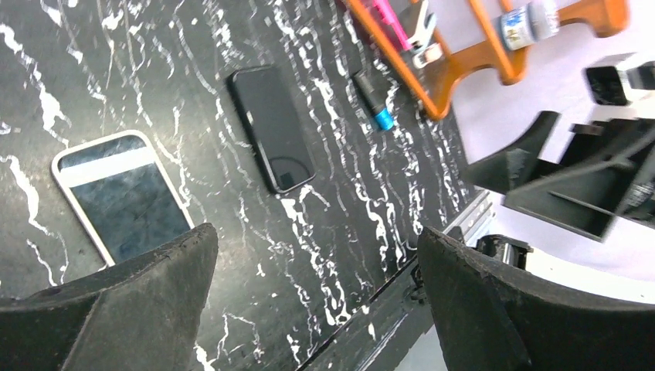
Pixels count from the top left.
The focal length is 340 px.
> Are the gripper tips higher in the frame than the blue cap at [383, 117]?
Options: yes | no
no
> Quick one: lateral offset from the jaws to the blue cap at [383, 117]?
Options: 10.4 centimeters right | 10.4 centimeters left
10.4 centimeters right
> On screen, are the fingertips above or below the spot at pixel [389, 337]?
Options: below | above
above
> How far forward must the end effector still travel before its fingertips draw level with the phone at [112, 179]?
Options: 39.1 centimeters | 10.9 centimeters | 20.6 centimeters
10.9 centimeters
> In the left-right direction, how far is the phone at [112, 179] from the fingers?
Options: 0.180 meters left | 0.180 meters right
0.180 meters left
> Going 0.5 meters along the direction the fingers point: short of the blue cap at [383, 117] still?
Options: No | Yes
No
